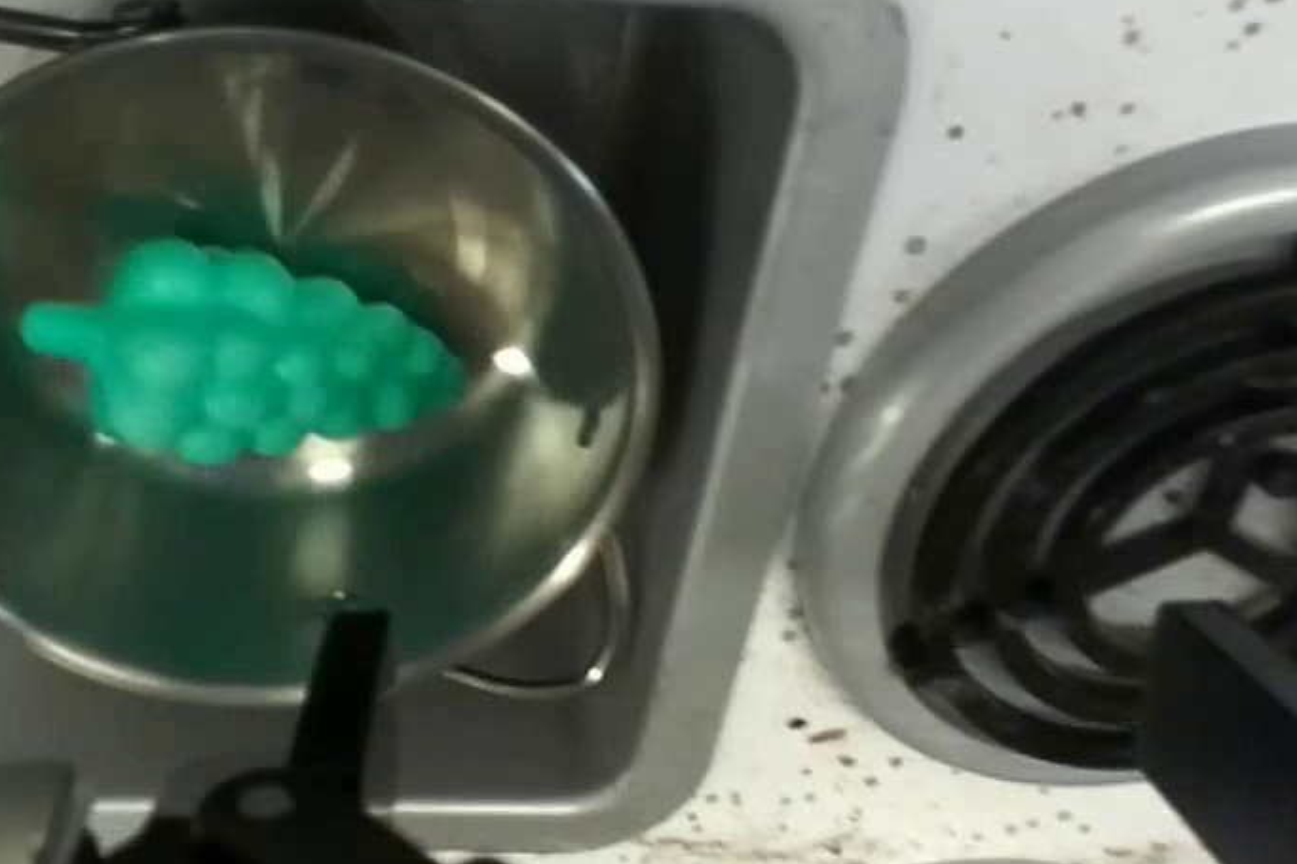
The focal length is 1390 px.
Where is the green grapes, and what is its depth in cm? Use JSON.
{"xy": [245, 354], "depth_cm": 22.0}
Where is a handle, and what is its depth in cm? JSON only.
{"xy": [544, 692], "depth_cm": 25.9}
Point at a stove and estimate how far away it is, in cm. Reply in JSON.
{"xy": [1201, 523], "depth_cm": 23.9}
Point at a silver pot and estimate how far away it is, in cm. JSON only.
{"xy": [215, 597], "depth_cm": 24.4}
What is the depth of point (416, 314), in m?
0.230
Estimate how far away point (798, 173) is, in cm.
20.1
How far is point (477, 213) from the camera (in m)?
0.218
